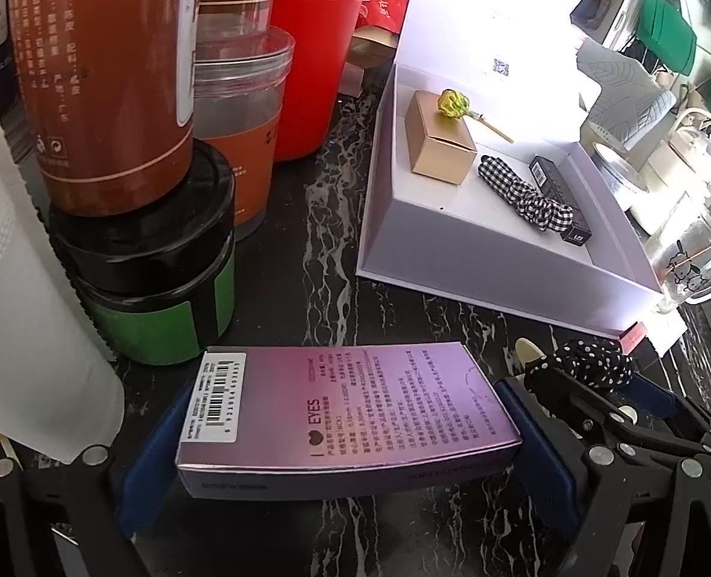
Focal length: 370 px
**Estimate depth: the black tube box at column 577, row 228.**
28.3 centimeters

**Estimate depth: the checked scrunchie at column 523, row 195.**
28.3 centimeters

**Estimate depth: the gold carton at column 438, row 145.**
26.1 centimeters

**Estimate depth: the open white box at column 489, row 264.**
19.6 centimeters

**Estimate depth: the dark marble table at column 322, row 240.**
22.4 centimeters

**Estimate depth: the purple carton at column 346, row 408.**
9.7 centimeters

